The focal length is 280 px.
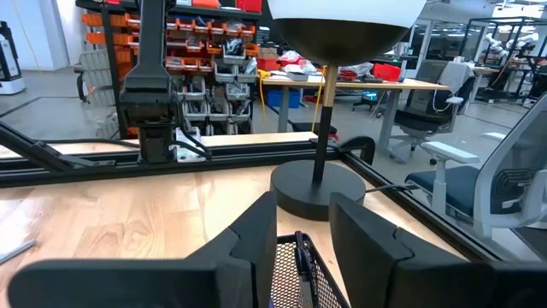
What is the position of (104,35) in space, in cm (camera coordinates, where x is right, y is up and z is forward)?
(-125.8, 88.5, 201.4)

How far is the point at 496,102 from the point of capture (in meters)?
5.233

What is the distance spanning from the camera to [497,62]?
16.119ft

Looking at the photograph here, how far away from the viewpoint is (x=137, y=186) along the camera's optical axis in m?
0.431

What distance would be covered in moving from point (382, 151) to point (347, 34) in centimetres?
282.6

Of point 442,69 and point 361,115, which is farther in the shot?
point 361,115

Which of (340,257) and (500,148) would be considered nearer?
(340,257)

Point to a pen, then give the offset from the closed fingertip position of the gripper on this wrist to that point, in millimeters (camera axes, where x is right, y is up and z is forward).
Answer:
(301, 249), offset (8, -46, 79)

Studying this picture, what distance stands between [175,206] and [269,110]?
10.417 feet

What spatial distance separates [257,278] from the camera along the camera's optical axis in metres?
0.062

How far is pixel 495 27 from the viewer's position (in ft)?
15.908

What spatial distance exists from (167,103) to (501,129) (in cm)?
441.2

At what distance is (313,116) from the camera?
3.480m

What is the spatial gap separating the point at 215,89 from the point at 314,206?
5.964 feet

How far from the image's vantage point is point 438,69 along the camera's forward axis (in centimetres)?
285.6

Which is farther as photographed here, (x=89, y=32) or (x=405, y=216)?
(x=89, y=32)

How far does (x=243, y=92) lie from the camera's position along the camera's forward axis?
2.044m

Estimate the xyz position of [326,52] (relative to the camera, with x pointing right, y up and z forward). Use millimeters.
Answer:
(63, 124, 331)
